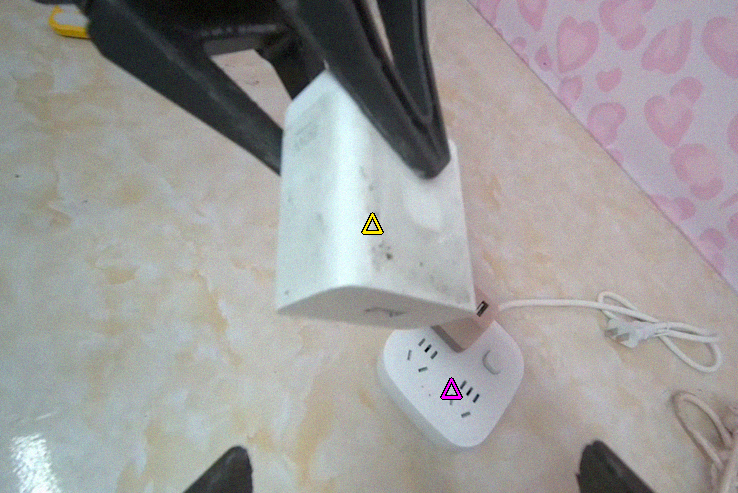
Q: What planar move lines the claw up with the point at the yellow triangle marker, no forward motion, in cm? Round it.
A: 1 left / 6 up
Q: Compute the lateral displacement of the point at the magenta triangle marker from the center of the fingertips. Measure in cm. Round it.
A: 3 right
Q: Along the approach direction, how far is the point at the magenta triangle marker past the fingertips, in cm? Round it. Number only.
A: 14
